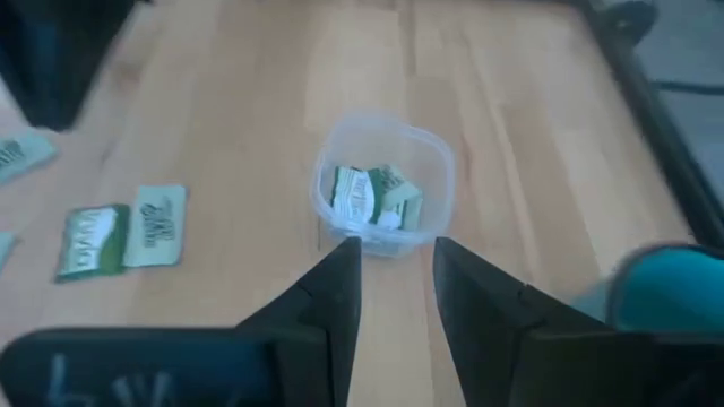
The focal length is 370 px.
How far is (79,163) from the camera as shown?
0.876 feet

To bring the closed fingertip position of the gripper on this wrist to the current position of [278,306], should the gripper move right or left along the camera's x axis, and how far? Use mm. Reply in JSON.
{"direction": "left", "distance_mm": 25}

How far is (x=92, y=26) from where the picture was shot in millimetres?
167

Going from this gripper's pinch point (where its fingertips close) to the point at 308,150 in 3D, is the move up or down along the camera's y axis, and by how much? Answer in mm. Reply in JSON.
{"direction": "up", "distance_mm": 61}

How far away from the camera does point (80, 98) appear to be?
7.03 inches

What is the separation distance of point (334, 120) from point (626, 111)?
1.013 feet

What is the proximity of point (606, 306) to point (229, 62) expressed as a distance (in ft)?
1.125

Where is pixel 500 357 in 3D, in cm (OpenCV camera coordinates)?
(2.5, 2.8, 6.6)

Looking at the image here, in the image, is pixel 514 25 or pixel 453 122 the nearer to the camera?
pixel 453 122

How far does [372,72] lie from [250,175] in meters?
0.164

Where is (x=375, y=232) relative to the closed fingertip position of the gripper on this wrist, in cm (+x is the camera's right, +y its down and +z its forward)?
(-0.2, -0.1, 11.0)

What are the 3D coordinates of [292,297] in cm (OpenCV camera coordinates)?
(-1.3, 1.8, 7.0)

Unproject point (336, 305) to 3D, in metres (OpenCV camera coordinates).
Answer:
(-0.005, 0.020, 0.070)

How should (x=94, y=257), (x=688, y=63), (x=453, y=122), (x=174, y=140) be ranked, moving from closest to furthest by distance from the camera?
(x=94, y=257)
(x=174, y=140)
(x=453, y=122)
(x=688, y=63)

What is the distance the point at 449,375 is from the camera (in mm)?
227

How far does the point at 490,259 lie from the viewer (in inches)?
10.74

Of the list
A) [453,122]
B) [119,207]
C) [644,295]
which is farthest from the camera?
[453,122]

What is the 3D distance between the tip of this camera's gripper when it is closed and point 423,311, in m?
0.150

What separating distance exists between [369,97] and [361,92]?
0.033 ft

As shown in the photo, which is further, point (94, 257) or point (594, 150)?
point (594, 150)

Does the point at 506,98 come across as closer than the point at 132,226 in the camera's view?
No

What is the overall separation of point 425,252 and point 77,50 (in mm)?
229

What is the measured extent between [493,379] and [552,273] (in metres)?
0.237

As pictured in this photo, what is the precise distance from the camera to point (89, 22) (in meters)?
0.164

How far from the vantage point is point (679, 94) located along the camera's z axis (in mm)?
1850

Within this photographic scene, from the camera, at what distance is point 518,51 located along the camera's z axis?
41.1cm

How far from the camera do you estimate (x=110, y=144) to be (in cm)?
27.8
